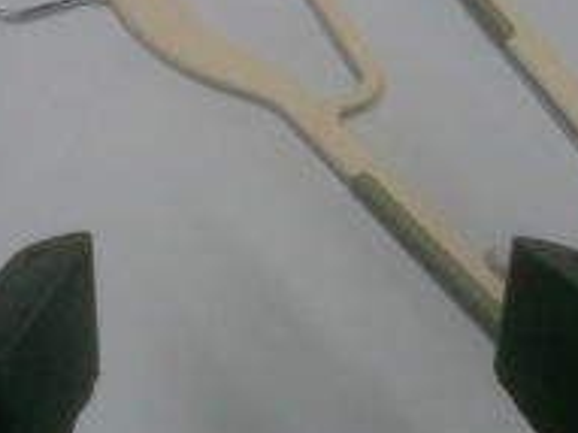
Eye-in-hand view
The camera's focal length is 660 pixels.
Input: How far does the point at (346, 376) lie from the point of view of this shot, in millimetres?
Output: 178
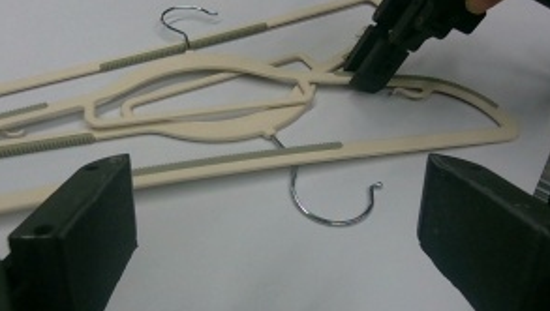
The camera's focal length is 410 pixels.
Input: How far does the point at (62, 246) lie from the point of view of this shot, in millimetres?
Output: 63
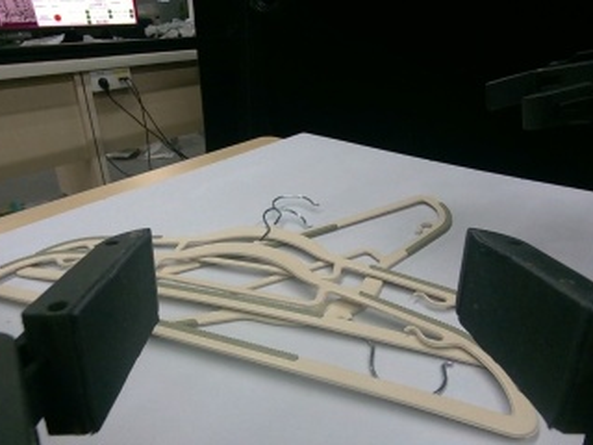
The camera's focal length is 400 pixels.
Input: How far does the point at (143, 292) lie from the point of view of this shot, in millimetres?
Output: 89
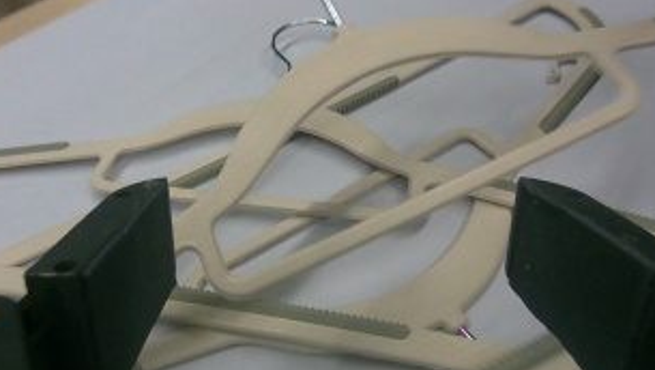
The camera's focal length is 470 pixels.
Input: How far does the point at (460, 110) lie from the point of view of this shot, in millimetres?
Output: 249
